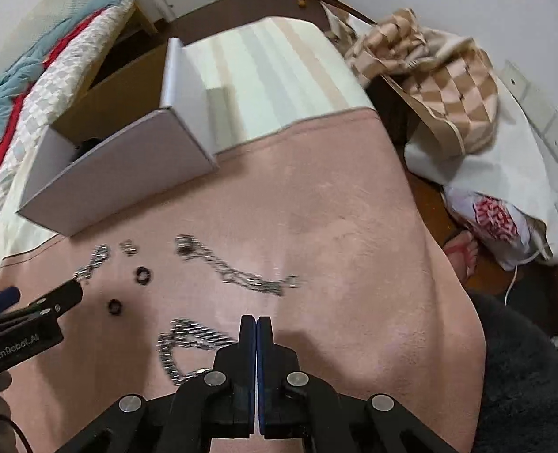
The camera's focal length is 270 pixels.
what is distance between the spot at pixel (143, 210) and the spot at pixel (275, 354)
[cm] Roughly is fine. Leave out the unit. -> 17
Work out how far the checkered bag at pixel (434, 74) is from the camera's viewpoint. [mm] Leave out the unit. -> 483
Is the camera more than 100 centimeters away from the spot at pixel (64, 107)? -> no
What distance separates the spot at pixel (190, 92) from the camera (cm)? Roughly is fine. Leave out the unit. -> 19
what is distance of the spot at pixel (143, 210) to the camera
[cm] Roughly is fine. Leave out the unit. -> 20
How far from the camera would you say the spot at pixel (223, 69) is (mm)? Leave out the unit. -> 256
